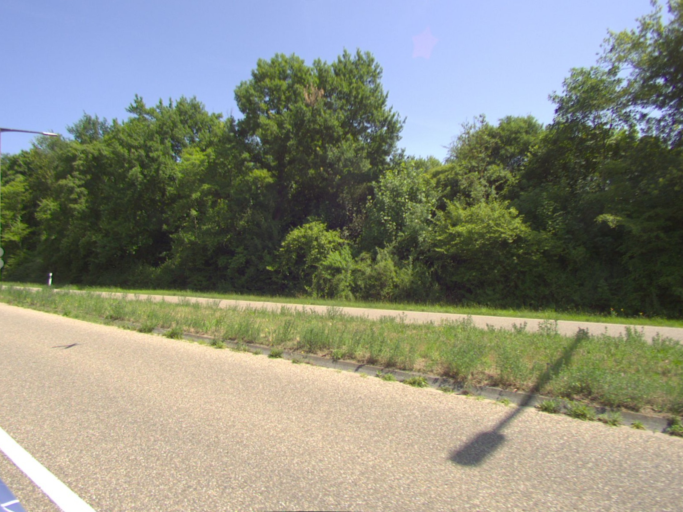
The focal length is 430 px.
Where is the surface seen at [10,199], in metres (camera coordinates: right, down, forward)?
(-38.03, -6.32, 46.56)

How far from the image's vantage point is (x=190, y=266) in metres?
31.0

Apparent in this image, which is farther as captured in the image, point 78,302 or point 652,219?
point 652,219

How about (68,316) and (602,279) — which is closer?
(68,316)

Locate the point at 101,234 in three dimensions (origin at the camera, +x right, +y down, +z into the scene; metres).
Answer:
(-21.41, -1.85, 36.59)

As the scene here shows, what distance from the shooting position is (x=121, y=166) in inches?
1376

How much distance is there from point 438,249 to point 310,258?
24.2 feet

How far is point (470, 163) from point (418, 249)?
6136 millimetres

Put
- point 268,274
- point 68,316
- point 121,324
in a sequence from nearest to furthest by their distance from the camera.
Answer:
point 121,324
point 68,316
point 268,274

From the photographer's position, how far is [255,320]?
10.1 meters

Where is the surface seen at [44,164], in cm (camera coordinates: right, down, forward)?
(-3607, -1084, 4938)

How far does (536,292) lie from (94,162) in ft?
126

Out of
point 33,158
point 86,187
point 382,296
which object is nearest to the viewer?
point 382,296

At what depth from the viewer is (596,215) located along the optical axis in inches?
716

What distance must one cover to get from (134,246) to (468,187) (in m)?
30.4

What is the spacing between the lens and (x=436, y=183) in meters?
25.4

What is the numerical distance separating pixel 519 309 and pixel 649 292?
14.3ft

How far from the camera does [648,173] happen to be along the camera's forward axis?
18.9 m

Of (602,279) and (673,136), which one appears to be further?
(602,279)

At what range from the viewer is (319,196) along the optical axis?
31170 millimetres

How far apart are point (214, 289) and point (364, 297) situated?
1229cm

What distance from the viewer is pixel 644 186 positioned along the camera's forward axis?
61.6ft

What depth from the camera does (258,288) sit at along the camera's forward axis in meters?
26.2
